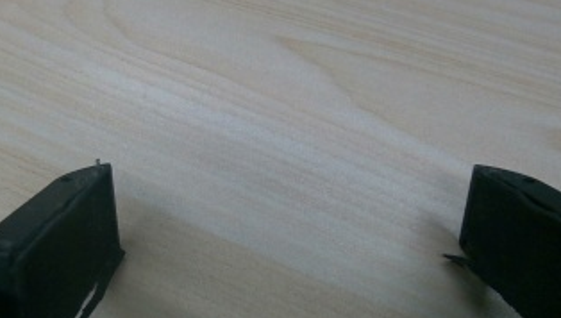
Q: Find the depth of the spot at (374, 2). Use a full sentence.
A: From where the picture was taken, the spot at (374, 2) is about 14.3 centimeters away.
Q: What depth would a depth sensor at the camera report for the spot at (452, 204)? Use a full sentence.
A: The camera sees the spot at (452, 204) at a depth of 10.8 centimeters.
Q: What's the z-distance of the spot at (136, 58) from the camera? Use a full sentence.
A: The depth of the spot at (136, 58) is 12.6 centimeters.
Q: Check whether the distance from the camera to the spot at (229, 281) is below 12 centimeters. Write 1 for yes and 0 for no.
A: 1
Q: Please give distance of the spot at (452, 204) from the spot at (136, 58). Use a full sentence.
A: The real-world distance between the spot at (452, 204) and the spot at (136, 58) is approximately 10.6 centimeters.
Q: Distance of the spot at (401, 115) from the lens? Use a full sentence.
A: From where the picture was taken, the spot at (401, 115) is about 12.0 centimeters away.
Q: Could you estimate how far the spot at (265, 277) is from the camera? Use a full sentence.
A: The distance between the lens and the spot at (265, 277) is 9.6 centimeters.
